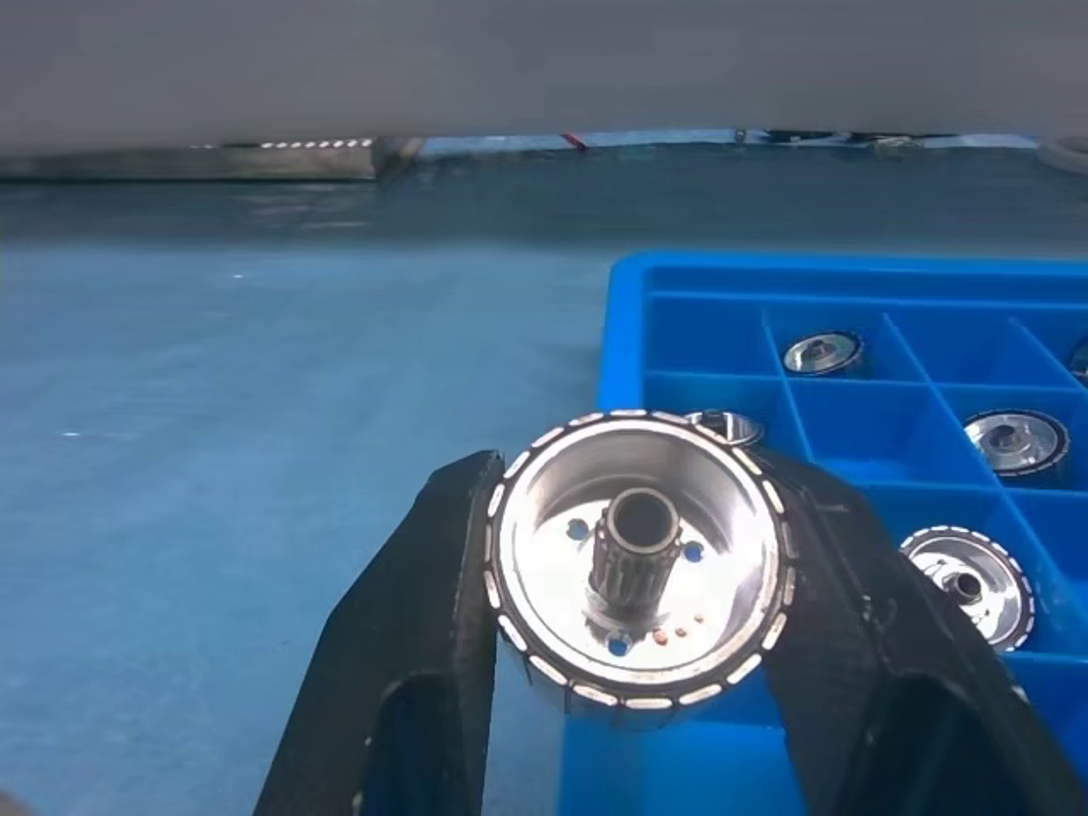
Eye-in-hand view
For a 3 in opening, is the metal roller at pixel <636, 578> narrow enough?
Yes

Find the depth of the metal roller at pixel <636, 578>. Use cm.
8.0 cm

